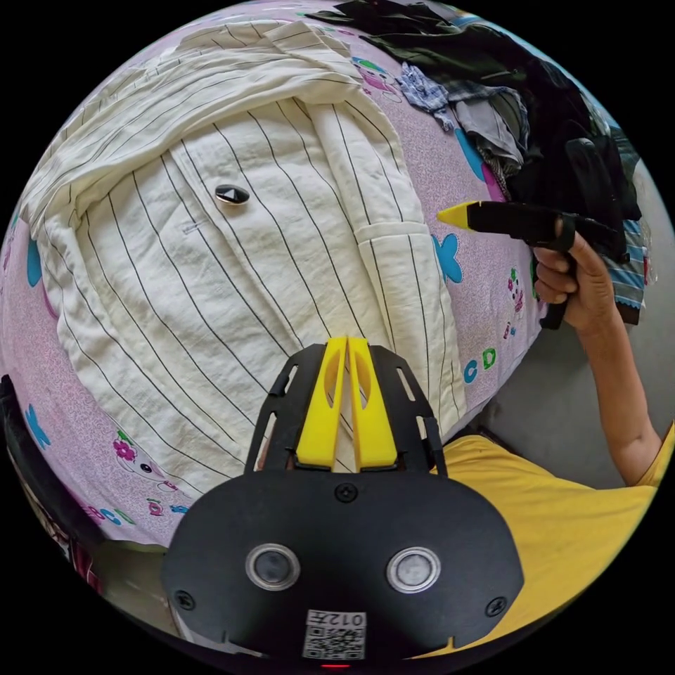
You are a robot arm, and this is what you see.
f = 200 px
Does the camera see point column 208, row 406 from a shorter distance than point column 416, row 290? Yes
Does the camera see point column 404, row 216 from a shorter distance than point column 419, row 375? Yes
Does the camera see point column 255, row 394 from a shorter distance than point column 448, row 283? Yes
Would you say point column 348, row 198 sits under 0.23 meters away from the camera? Yes
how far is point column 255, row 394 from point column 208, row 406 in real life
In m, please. 0.04 meters
